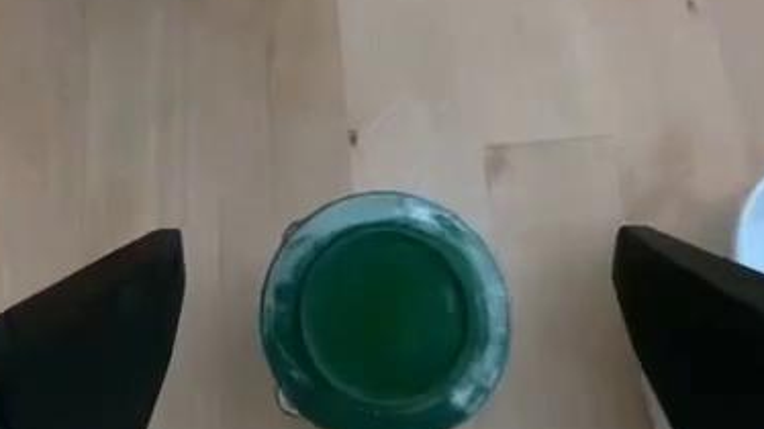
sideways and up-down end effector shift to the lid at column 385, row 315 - 0.1 in left / 0.5 in down
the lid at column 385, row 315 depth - 4.6 in
